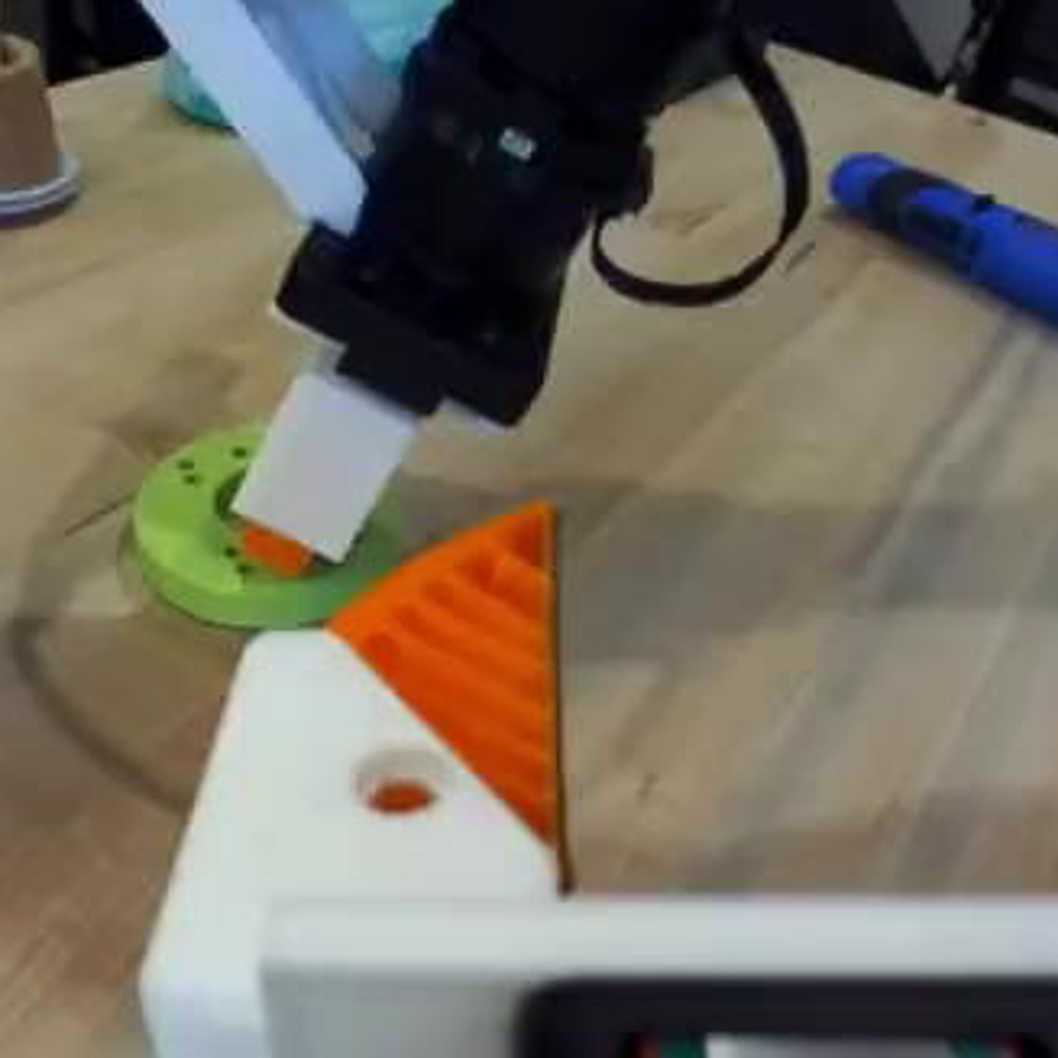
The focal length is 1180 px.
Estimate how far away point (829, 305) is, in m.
0.607
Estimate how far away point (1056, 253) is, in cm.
60.2
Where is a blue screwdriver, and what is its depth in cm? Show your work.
Location: (1027, 260)
Edge pixels: (1003, 295), (1039, 222)
Apparent span = sqrt((1039 - 1003)^2 + (295 - 222)^2) = 81 px
Physical span: about 4.0 cm
Depth = focal length * physical span / apparent span = 1180 * 4.0 / 81 = 58.3 cm
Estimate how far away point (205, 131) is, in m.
0.671
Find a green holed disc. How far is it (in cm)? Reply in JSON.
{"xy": [202, 574], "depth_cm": 37.2}
